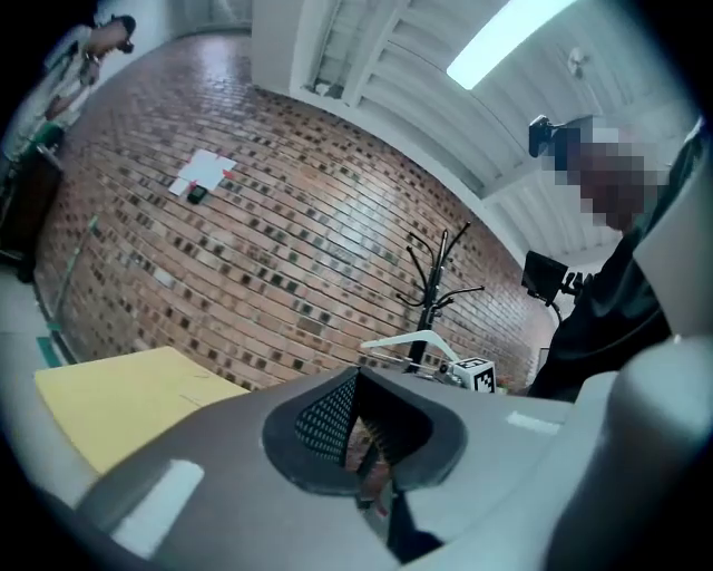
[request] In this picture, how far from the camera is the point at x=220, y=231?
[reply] About 629 millimetres.
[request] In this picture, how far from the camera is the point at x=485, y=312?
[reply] About 1114 millimetres.
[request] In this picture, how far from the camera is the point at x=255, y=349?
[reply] About 630 millimetres.
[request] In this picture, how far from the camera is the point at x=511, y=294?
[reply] About 1305 millimetres.
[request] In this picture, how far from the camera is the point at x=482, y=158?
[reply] About 1126 millimetres.
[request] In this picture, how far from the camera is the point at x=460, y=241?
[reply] About 1114 millimetres.
